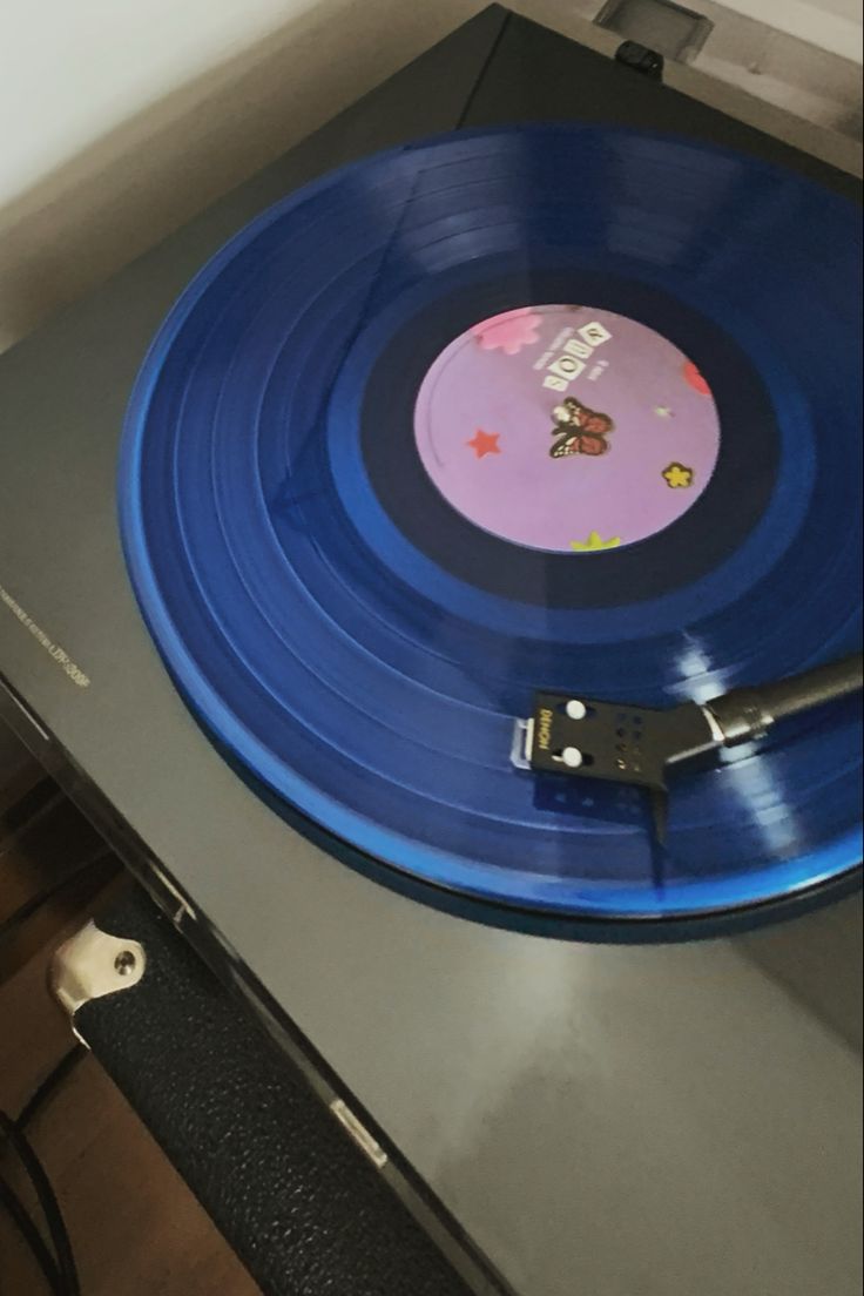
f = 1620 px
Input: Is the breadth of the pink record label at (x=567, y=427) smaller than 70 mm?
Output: No
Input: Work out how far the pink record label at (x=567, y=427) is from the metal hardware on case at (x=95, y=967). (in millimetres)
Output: 250
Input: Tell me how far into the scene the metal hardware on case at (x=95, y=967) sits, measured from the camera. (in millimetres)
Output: 569
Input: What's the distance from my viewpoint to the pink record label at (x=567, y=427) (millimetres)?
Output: 533
